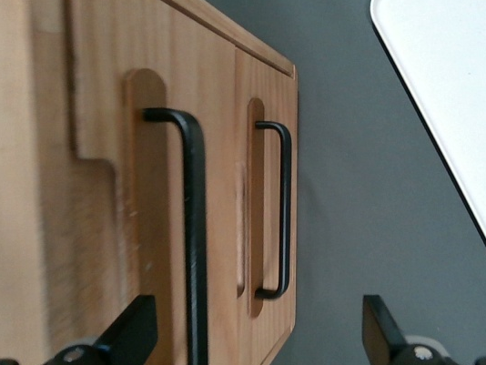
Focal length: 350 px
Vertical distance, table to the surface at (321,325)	0.0cm
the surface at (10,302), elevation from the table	33.7cm
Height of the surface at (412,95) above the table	0.0cm
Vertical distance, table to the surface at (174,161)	25.4cm
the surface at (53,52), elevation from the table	32.7cm
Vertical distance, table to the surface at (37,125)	33.4cm
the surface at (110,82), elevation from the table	30.0cm
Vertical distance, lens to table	42.7cm
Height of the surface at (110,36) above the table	29.9cm
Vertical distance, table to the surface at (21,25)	33.7cm
